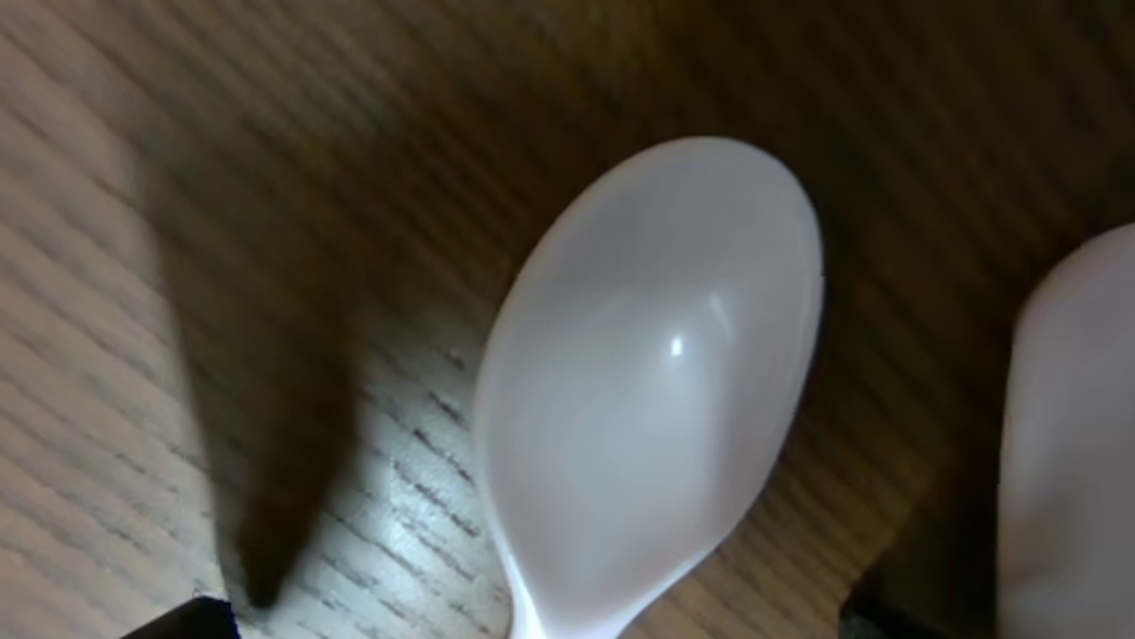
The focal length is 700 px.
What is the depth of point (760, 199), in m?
0.067
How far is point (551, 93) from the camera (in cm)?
6.8
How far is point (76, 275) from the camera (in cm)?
7.9
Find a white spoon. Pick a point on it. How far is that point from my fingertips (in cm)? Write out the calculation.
Where the fingertips would meet: at (527, 637), depth ~ 9.5 cm
White spoon: at (648, 370), depth ~ 7.6 cm
Ahead = object depth - fingertip depth = 7.6 - 9.5 = -1.9 cm
Right of the fingertips ~ 1.3 cm
Down from the fingertips ~ -3.6 cm
Total distance = sqrt(ahead**2 + right**2 + down**2) = sqrt((-1.9)**2 + 1.3**2 + (-3.6)**2) = 4.3 cm
